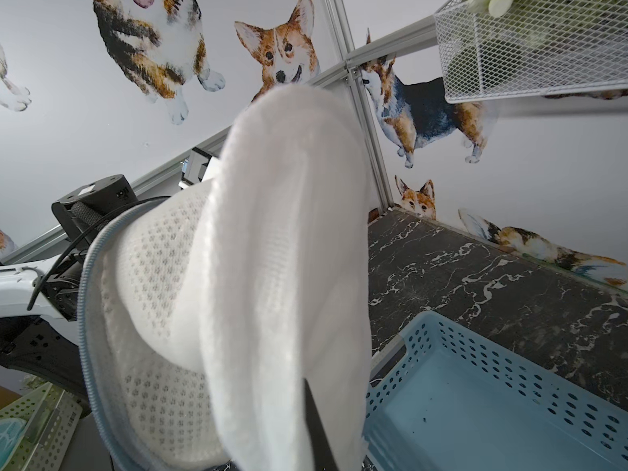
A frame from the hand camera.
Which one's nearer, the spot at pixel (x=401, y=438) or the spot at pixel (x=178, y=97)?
the spot at pixel (x=401, y=438)
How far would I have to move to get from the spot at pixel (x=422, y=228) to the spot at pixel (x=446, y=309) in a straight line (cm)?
27.4 cm
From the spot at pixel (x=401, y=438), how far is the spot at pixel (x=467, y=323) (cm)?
22.0 cm
